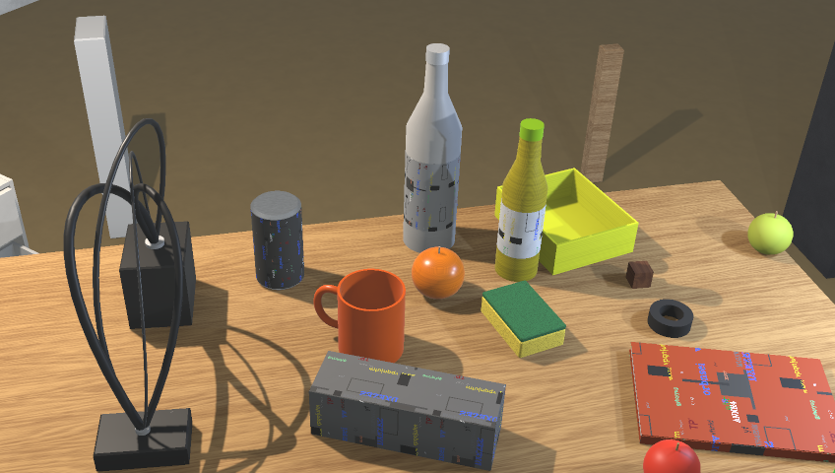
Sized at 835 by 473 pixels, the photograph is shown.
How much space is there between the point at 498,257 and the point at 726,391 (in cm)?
35.2

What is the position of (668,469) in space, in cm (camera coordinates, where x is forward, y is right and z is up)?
(101.5, 26.2, -24.3)

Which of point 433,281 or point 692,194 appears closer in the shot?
point 433,281

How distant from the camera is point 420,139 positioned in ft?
4.223

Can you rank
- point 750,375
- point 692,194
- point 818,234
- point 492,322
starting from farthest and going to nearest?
point 818,234 > point 692,194 > point 492,322 > point 750,375

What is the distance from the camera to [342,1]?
460.2cm

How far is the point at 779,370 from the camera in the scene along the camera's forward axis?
1194 mm

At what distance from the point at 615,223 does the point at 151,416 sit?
72.3 cm

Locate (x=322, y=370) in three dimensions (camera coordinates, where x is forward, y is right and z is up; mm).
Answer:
(1089, -107, -150)

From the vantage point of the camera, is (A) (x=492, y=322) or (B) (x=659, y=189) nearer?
(A) (x=492, y=322)

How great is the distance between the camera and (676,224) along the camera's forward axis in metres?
1.474

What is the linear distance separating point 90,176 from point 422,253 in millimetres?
2280

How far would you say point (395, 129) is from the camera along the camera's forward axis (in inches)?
141.82

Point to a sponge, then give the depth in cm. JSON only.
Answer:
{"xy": [523, 318], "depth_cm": 122.8}

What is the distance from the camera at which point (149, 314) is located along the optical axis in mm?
1227

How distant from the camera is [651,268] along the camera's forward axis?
1335 millimetres

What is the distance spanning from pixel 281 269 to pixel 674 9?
3.820 metres

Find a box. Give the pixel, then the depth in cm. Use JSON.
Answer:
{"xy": [407, 409], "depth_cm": 104.3}

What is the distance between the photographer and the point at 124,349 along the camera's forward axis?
3.961 feet
